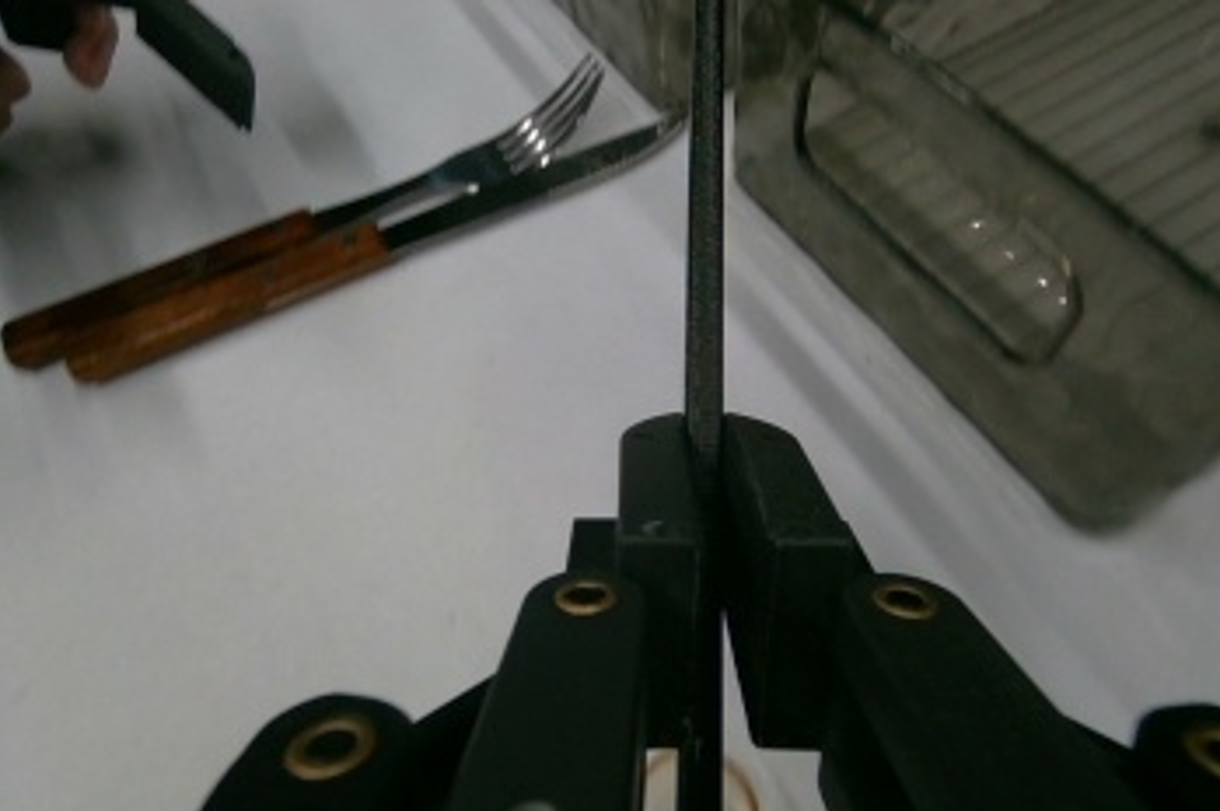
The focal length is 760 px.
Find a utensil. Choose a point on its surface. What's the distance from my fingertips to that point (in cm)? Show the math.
Where the fingertips would meet: at (684, 478), depth ≈ 11.2 cm
Utensil: at (526, 145), depth ≈ 25.3 cm
Ahead = object depth − fingertip depth = 25.3 − 11.2 = 14.1 cm
Right of the fingertips ≈ -4.1 cm
Down from the fingertips ≈ -10.1 cm
Distance = √(ahead² + right² + down²) = √(14.1² + (-4.1)² + (-10.1)²) = 17.8 cm
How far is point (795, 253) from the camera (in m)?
0.222
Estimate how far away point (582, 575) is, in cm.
7.4
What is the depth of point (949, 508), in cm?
18.0
